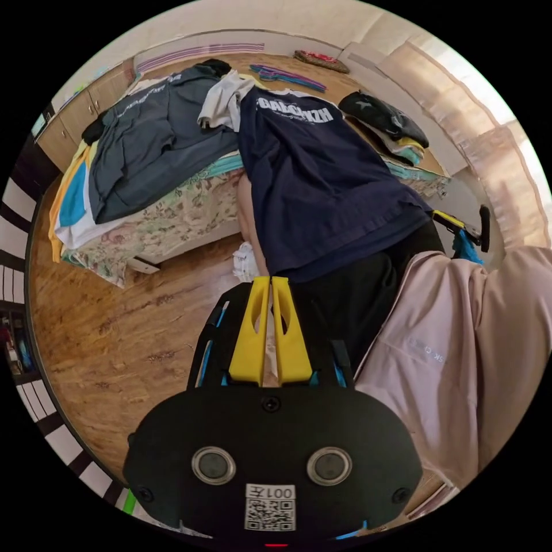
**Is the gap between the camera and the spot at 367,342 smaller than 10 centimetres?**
No

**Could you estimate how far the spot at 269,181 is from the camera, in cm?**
27.7 centimetres

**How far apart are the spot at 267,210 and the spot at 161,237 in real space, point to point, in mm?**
396 millimetres

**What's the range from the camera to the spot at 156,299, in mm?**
754 millimetres

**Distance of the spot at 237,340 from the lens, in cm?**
7.4 centimetres

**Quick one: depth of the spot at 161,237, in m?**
0.429 metres

